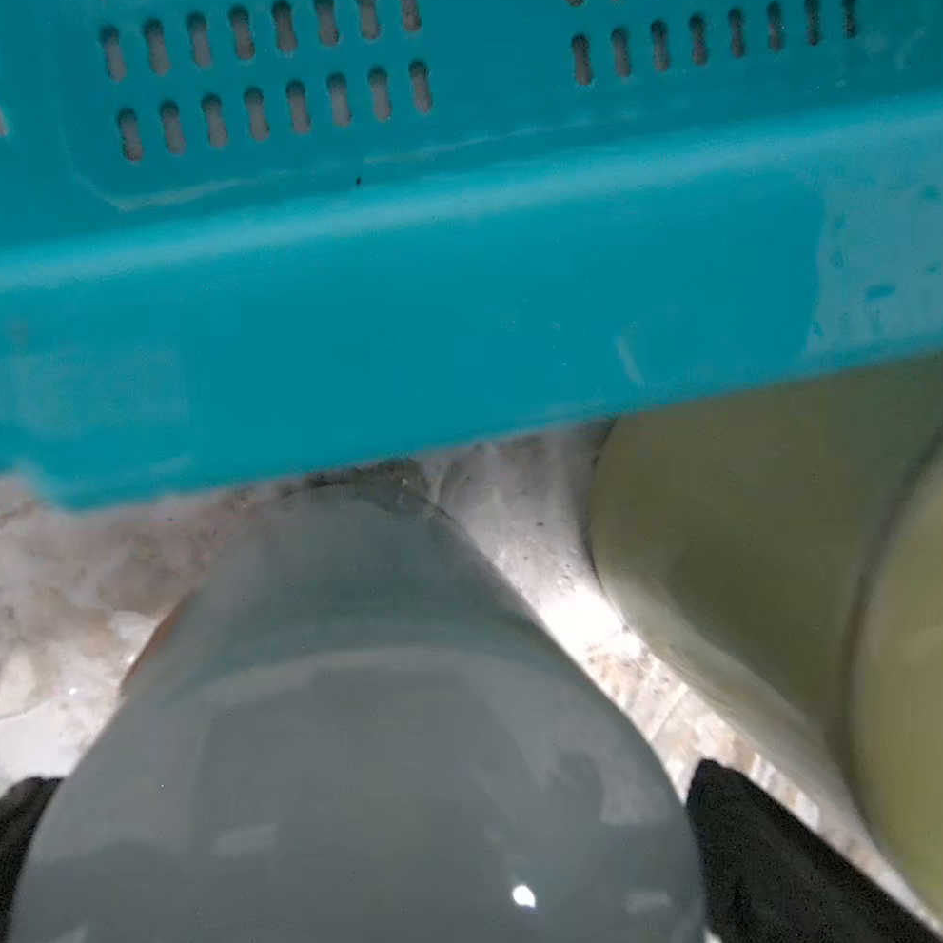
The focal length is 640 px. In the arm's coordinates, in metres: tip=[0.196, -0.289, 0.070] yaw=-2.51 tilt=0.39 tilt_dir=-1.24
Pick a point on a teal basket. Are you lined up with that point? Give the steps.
Teal basket: at (123, 171)
Where the gripper would land: (354, 639)
Gap right in the image: about -0.048 m
Gap up in the image: about 0.098 m
Image right, in the arm's axes = (cos(yaw), sin(yaw)) = (cos(-2.51), sin(-2.51)) = (-0.807, -0.590)
Image up, in the arm's axes = (-sin(yaw), cos(yaw)) = (0.590, -0.807)
Move = gap right * image right + gap up * image up = -0.048 * (-0.807, -0.590) + 0.098 * (0.590, -0.807) = (0.097, -0.051) m
Goal = tip + move = (0.196, -0.289) + (0.097, -0.051) = (0.293, -0.340) m
Length of the move = sqrt(0.097^2 + (-0.051)^2) = 0.110 m
Lined up (within 0.02 m)? 0.110 >= 0.02, so no
